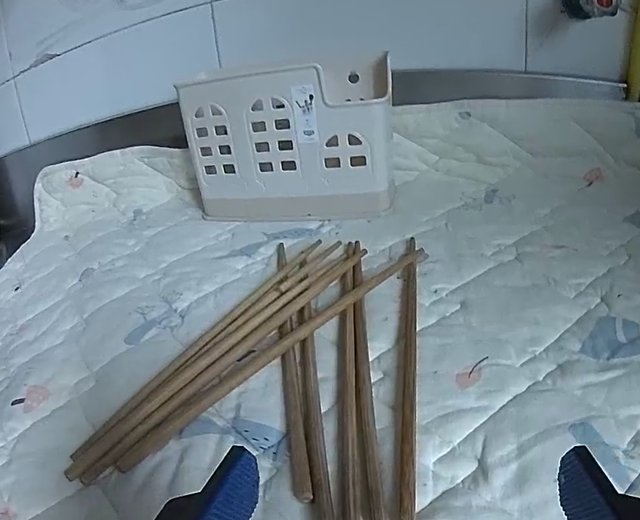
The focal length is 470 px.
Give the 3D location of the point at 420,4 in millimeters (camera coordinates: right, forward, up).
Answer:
(89, 419, 267)

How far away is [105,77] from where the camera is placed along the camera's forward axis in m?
0.515

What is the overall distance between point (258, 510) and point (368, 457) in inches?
2.22

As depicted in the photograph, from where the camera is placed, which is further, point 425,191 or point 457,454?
point 425,191

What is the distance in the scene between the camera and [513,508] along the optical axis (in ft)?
0.527

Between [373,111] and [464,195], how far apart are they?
128mm

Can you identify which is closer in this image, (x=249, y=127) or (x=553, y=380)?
(x=553, y=380)

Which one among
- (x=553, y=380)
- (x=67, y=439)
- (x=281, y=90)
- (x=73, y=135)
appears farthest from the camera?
(x=73, y=135)

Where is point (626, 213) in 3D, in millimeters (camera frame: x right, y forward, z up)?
(281, 364, 53)

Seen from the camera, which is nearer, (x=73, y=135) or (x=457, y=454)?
(x=457, y=454)

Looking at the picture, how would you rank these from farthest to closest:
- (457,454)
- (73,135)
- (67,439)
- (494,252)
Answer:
(73,135) > (494,252) > (67,439) > (457,454)

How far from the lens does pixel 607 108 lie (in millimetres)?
392

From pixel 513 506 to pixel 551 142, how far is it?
1.259 ft

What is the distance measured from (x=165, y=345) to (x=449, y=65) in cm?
38.1

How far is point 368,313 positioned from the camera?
29.3 centimetres

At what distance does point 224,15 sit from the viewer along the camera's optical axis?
0.458 metres

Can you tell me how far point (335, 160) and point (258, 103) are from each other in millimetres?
85

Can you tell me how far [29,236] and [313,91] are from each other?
1.643 ft

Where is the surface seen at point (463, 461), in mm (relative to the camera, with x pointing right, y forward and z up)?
(63, 187, -90)

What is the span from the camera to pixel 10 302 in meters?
0.404

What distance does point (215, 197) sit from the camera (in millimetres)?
451

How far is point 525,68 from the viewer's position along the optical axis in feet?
1.410

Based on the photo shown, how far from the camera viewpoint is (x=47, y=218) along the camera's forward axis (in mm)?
568
